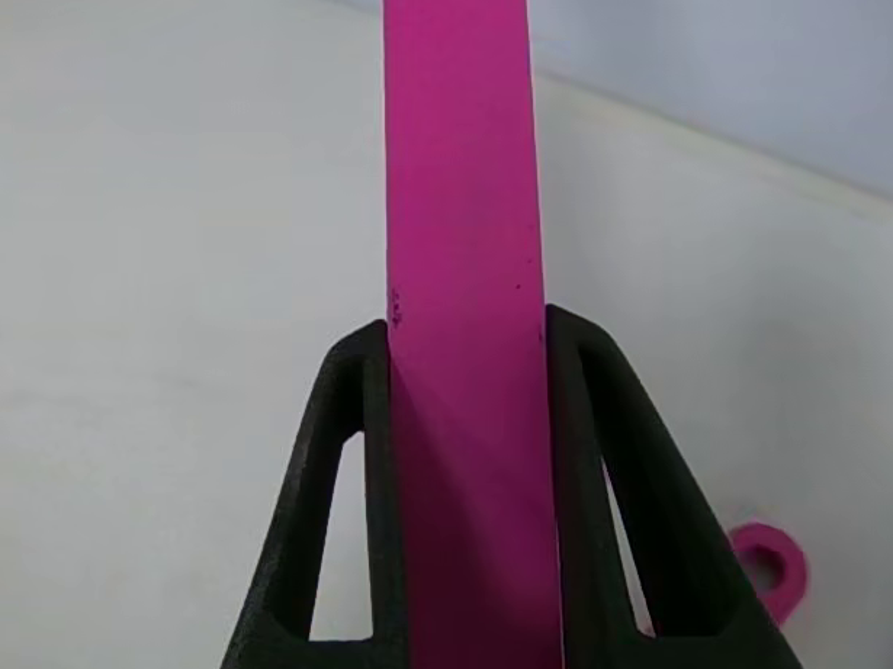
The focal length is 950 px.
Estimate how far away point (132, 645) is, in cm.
19.3
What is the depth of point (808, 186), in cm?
20.7
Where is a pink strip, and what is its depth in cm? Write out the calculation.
Position in the image: (459, 218)
Edges: (390, 355), (546, 345)
Size in the image = √((546 - 390)² + (355 - 345)²) = 156 px
Real size ≈ 2.0 cm
Depth = focal length × real size / size in the image = 950 × 2.0 / 156 = 12.2 cm
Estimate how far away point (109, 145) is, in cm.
23.3
